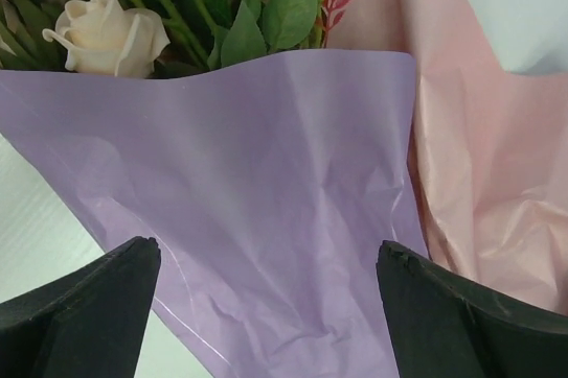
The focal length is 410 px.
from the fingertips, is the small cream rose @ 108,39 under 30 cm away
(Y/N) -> Y
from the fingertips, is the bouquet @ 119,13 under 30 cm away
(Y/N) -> Y
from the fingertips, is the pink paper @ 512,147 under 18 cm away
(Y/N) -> N
